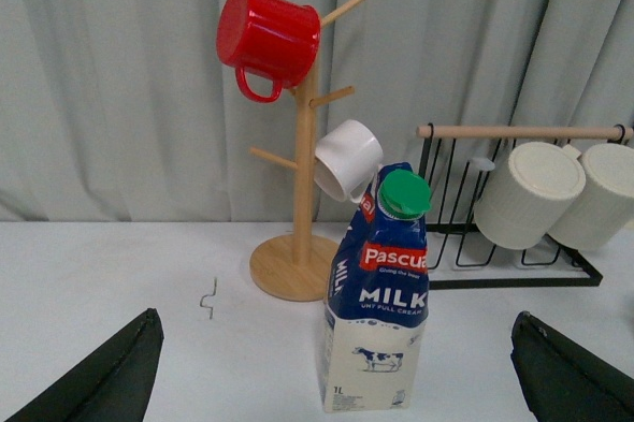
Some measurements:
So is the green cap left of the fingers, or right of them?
Right for the green cap.
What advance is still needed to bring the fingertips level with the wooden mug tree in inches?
14.0 inches forward.
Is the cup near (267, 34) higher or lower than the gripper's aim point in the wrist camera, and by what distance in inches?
Estimate: 1.1 inches up.
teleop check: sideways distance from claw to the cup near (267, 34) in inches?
Close to 1.1 inches left.
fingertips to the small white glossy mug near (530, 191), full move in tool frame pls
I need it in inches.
It's 8.8 inches right, 4.3 inches down and 11.6 inches forward.
